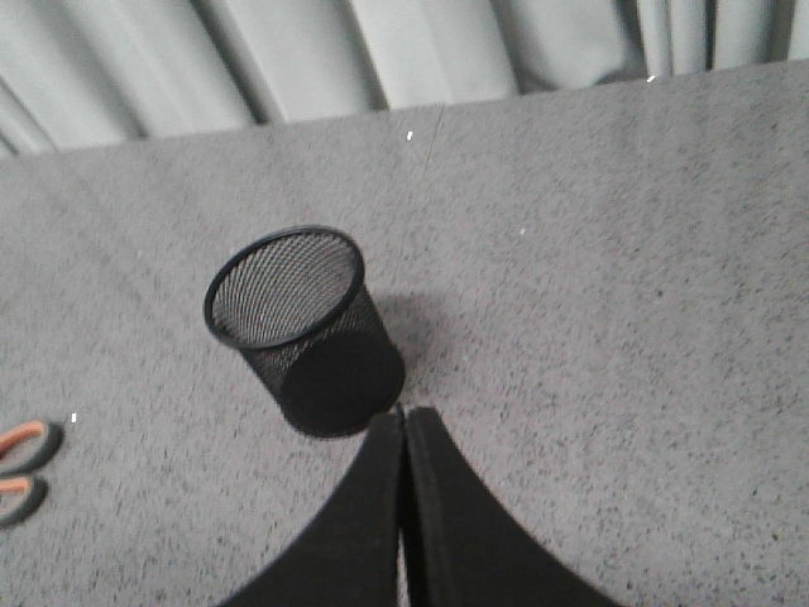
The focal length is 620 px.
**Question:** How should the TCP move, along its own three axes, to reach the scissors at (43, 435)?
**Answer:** Left: 9.6 inches, then down: 6.6 inches, then forward: 10.4 inches

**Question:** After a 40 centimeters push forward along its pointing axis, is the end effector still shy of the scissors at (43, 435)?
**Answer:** No

